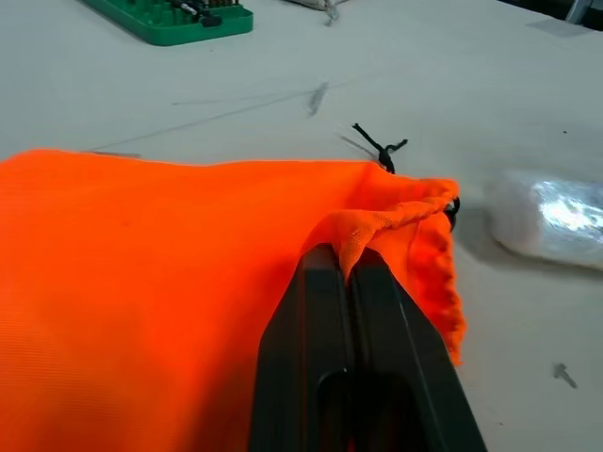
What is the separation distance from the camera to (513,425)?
0.11m

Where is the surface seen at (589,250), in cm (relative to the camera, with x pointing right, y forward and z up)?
(12.0, 15.4, -1.0)

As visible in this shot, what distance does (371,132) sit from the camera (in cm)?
22.8

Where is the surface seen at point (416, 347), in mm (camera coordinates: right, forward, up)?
(19, 60, -20)

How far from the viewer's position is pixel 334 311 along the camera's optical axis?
0.07 m

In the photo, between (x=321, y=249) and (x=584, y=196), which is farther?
(x=584, y=196)

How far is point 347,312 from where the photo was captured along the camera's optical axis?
0.218 ft

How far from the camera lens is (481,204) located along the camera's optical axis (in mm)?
185

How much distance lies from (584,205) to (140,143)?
0.21 metres

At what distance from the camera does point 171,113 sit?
0.726 feet

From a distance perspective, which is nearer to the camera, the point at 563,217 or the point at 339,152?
the point at 563,217

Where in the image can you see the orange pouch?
[171,265]

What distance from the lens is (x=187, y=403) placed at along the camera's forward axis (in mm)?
93

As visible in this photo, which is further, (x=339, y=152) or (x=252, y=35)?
(x=252, y=35)

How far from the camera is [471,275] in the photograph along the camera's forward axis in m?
0.15

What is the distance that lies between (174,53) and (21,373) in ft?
0.86

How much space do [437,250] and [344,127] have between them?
0.402 ft
